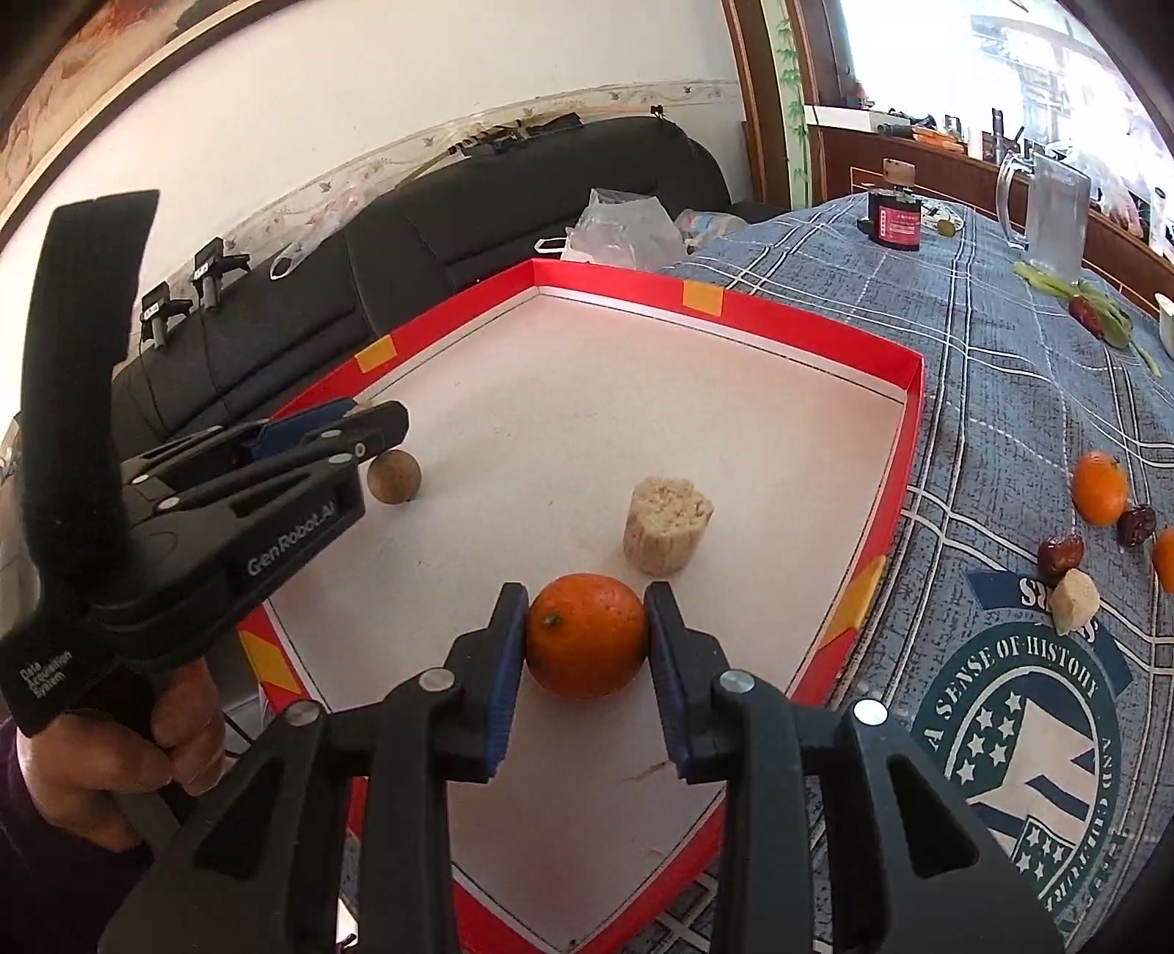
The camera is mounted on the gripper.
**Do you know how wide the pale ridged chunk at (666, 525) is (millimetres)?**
Around 22 millimetres

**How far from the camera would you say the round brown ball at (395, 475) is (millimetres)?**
Around 171 millimetres

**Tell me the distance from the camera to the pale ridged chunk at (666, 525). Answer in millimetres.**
Around 123 millimetres

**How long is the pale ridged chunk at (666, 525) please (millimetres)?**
Around 31 millimetres

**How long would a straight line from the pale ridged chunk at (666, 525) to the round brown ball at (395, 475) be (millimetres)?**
Around 110 millimetres

